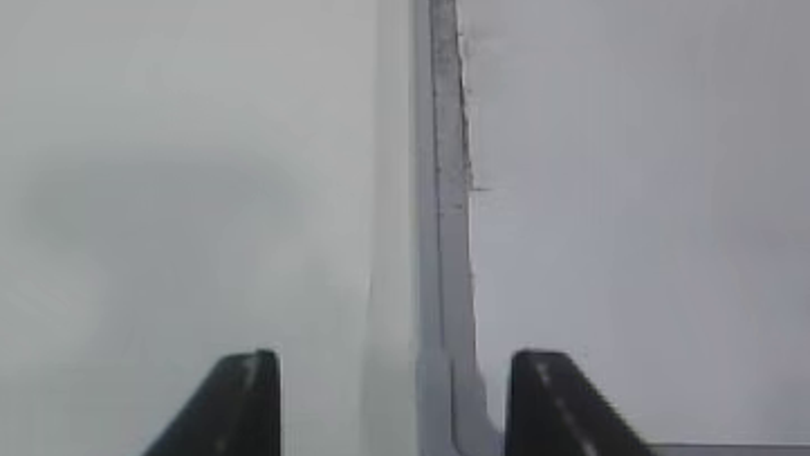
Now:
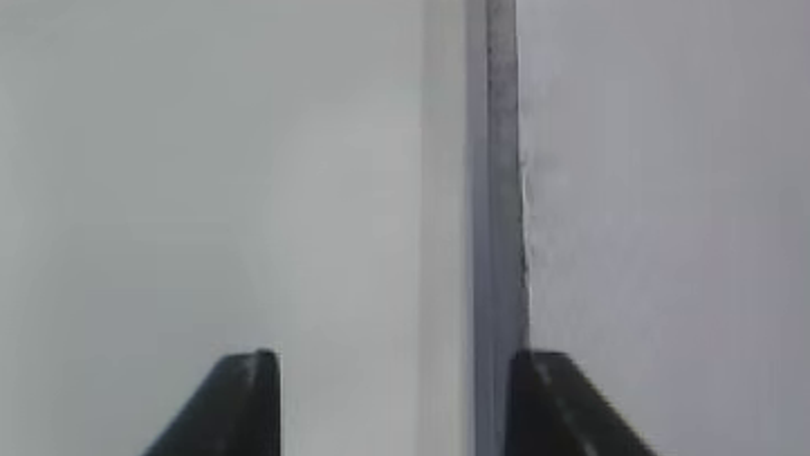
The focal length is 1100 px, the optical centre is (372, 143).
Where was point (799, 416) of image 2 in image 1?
[700, 195]
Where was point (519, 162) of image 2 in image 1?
[456, 31]
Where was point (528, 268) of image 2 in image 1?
[465, 100]
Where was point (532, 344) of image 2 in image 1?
[469, 151]
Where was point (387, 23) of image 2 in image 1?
out of view
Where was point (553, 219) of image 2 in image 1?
[485, 67]
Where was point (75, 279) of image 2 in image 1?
[77, 114]
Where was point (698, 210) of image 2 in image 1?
[607, 59]
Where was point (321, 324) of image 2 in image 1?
[288, 141]
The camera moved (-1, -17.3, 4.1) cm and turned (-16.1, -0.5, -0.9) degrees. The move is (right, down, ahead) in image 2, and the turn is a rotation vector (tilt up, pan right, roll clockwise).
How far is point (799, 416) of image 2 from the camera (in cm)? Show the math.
Same point in image 1: (700, 195)
Lens distortion: small
Without the rotation = (700, 195) rotated by (16.1, 0.5, 0.9) degrees = (721, -114)
Disparity in y = -114 − 416 = -530 px
Pixels from centre = -114 − 143 = -257 px
Depth = (focal length × move down − pixels from centre × move ahead) / disparity = (1100 × (-17.3) − (-257) × 4.1) / (-530) = (-19030 − (-1053.7)) / (-530) = -17976.3 / (-530) = 33.9 cm
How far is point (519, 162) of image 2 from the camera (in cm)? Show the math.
Same point in image 1: (456, 31)
Lens distortion: small
Without the rotation = (456, 31) rotated by (16.1, 0.5, 0.9) degrees = (477, -298)
Disparity in y = -298 − 162 = -460 px
Pixels from centre = -298 − 143 = -441 px
Depth = (focal length × move down − pixels from centre × move ahead) / disparity = (1100 × (-17.3) − (-441) × 4.1) / (-460) = (-19030 − (-1808.1)) / (-460) = -17221.9 / (-460) = 37.4 cm
